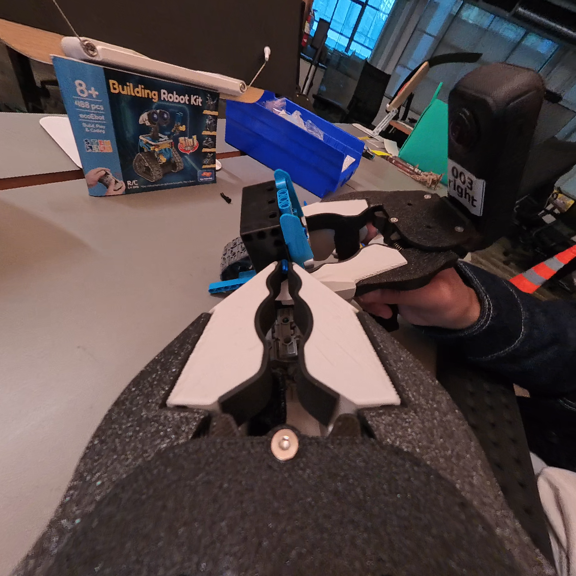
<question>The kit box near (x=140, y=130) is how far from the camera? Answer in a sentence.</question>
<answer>The range from the camera to the kit box near (x=140, y=130) is 29.1 centimeters.</answer>
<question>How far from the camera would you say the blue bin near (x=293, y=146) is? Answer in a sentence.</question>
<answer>Measured from the camera, the blue bin near (x=293, y=146) is 49.3 centimeters away.</answer>
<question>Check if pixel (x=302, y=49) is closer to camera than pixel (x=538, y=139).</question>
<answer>yes</answer>
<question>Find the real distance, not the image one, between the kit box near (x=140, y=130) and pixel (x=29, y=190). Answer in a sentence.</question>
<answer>The 3D distance between the kit box near (x=140, y=130) and pixel (x=29, y=190) comes to 13.6 centimeters.</answer>
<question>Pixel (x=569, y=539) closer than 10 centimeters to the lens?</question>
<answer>no</answer>
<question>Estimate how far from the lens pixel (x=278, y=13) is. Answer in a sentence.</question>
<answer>The camera is separated from pixel (x=278, y=13) by 37.2 centimeters.</answer>
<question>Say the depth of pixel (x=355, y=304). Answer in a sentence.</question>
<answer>Pixel (x=355, y=304) has a depth from the camera of 29.2 centimeters.</answer>
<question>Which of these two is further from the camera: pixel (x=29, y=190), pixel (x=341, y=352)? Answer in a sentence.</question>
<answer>Of pixel (x=29, y=190) and pixel (x=341, y=352), the one farther from the camera is pixel (x=29, y=190).</answer>
